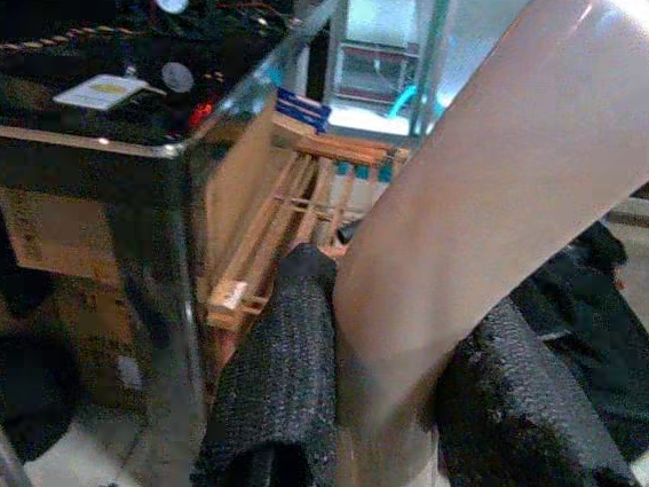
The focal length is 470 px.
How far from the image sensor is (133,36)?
2.081 ft

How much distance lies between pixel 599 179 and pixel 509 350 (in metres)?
0.025

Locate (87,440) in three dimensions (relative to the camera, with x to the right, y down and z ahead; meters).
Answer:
(-0.461, 0.383, 0.918)

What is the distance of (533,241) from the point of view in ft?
0.196

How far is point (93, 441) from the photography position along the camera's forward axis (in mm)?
917

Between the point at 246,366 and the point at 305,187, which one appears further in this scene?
the point at 305,187

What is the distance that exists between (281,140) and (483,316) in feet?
2.767

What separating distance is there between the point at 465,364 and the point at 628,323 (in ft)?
3.318

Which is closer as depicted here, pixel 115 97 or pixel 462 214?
pixel 462 214

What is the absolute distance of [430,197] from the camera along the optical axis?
0.061 meters

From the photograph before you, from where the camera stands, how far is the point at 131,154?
37.2 centimetres

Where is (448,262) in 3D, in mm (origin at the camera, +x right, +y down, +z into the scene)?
(17, 3, 62)

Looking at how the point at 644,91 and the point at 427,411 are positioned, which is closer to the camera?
the point at 644,91

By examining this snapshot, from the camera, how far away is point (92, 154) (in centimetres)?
37.5

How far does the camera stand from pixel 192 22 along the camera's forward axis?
0.689 m

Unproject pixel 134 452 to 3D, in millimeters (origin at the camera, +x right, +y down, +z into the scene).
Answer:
(-366, 401, 908)

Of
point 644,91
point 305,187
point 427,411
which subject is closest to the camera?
point 644,91

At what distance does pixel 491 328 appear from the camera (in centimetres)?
6.6

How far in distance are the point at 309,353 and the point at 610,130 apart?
0.155 ft

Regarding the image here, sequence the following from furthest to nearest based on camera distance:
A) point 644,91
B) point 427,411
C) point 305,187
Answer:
1. point 305,187
2. point 427,411
3. point 644,91

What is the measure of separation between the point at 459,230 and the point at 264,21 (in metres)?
0.794

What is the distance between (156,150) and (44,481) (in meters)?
0.794

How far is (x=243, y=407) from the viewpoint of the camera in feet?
0.197
